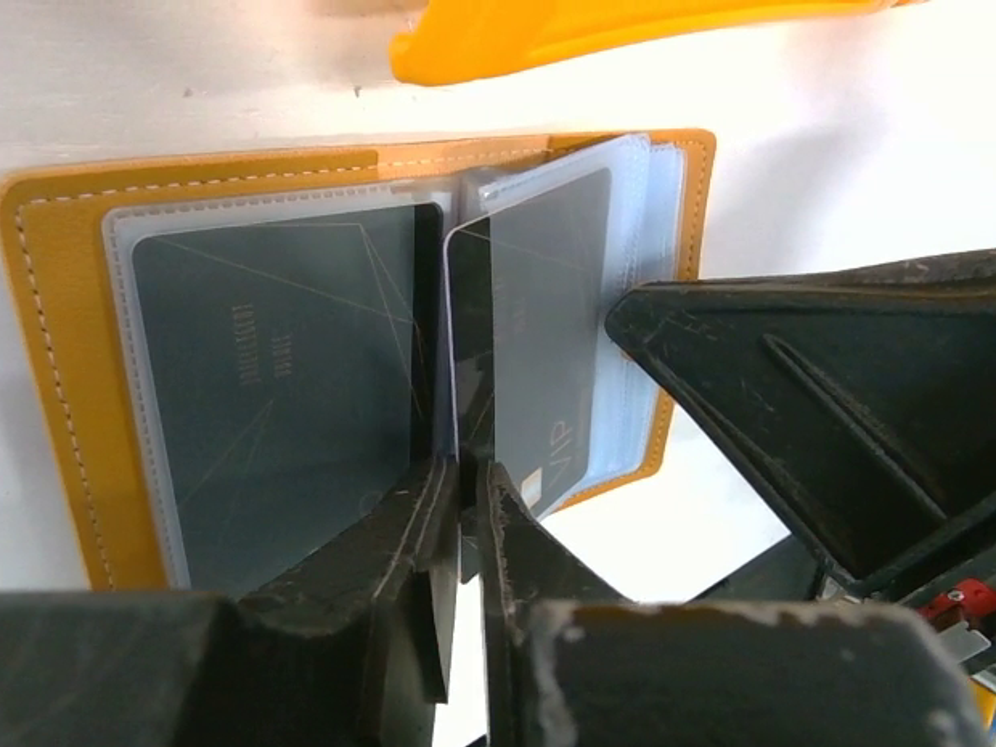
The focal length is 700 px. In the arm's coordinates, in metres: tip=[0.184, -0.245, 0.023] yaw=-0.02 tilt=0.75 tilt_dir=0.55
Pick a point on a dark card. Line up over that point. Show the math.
Dark card: pixel (473, 338)
Where the gripper would land: (425, 439)
Offset right in the picture ≈ 0.007 m
Offset up in the picture ≈ 0.026 m
Picture right, in the arm's axes = (cos(yaw), sin(yaw)) = (cos(-0.02), sin(-0.02)) = (1.000, -0.020)
Picture up, in the arm's axes = (-sin(yaw), cos(yaw)) = (0.020, 1.000)
Move = offset right · picture right + offset up · picture up = 0.007 · (1.000, -0.020) + 0.026 · (0.020, 1.000) = (0.008, 0.026) m
Goal = tip + move = (0.184, -0.245) + (0.008, 0.026) = (0.192, -0.219) m
Length of the move = √(0.008² + 0.026²) = 0.027 m
Already lined up (within 0.02 m)? 0.027 ≥ 0.02, so no
